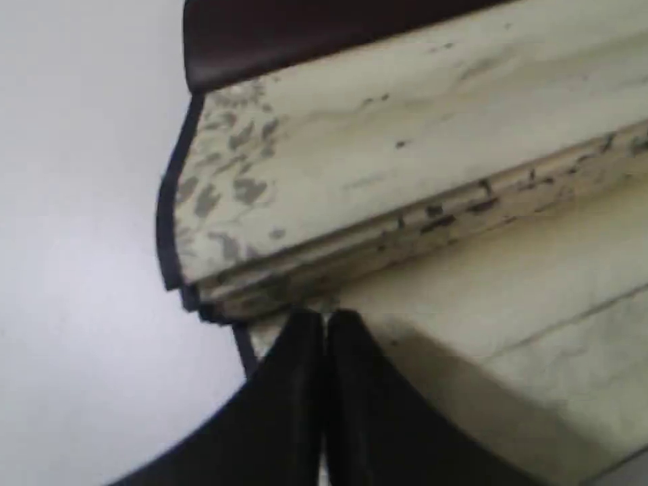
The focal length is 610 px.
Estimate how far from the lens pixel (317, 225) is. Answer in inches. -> 4
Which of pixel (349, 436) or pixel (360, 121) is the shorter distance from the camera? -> pixel (349, 436)
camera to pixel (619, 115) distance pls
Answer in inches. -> 4
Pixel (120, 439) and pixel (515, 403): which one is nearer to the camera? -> pixel (515, 403)
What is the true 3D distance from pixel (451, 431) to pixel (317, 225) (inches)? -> 2
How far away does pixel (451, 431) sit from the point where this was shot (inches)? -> 3
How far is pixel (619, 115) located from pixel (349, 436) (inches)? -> 3
